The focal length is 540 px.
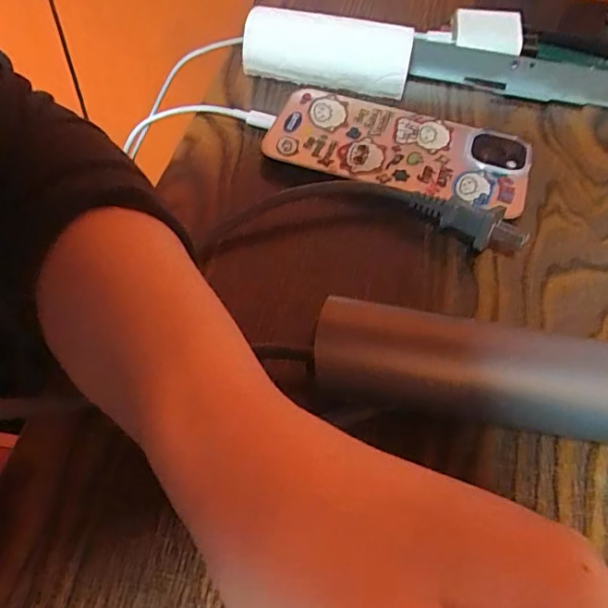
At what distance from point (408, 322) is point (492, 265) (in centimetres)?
9.0

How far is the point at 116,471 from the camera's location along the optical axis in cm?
19.8

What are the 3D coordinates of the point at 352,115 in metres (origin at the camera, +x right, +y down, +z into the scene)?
(0.027, -0.104, 0.297)

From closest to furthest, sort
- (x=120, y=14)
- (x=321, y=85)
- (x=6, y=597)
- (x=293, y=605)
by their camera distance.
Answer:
1. (x=293, y=605)
2. (x=6, y=597)
3. (x=321, y=85)
4. (x=120, y=14)

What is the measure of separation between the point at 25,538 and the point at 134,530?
3.7 cm

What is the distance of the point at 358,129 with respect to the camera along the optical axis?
11.46 inches

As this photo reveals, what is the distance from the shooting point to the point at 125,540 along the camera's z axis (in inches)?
7.35

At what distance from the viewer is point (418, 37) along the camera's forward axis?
0.319 m

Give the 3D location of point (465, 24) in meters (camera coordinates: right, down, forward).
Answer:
(0.095, -0.165, 0.320)

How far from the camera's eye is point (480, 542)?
0.101 meters

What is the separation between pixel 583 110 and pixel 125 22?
36.5 cm

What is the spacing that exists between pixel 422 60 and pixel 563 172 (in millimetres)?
107

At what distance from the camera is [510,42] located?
13.18 inches

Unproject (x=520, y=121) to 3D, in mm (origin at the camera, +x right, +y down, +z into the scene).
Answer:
(133, -112, 332)

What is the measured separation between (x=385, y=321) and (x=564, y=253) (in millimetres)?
131

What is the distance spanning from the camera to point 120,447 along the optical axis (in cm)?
20.1

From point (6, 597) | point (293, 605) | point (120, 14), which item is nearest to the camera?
point (293, 605)

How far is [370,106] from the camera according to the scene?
0.998ft

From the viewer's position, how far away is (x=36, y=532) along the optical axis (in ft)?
0.615

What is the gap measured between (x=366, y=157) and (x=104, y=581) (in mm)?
220

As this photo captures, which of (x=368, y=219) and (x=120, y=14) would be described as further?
(x=120, y=14)

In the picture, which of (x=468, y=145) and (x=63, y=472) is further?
(x=468, y=145)
